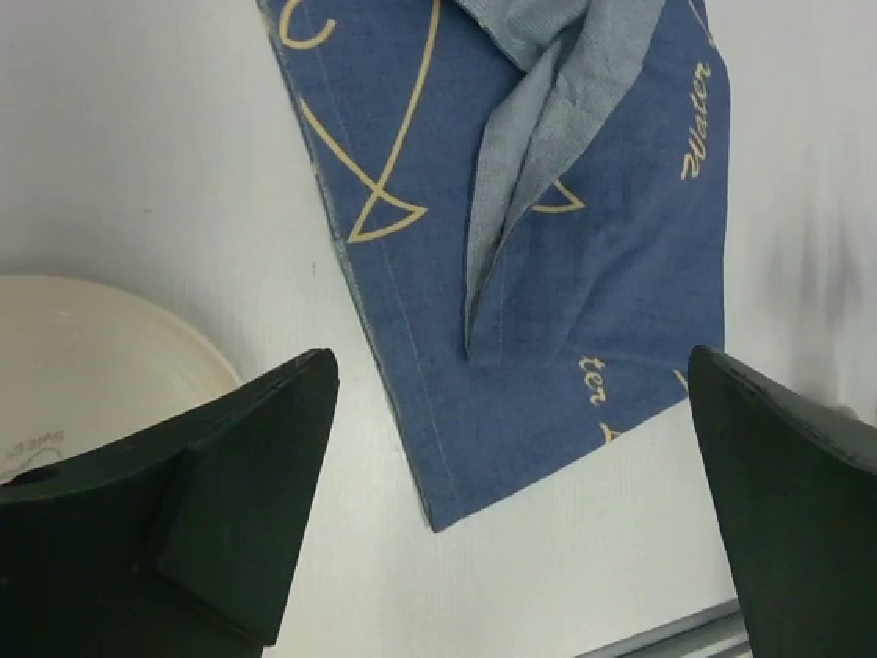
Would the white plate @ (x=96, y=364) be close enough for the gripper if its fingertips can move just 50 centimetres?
Yes.

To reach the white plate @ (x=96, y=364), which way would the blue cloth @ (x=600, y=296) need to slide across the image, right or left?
Left.

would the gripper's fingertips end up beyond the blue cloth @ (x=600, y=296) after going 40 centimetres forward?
Yes.

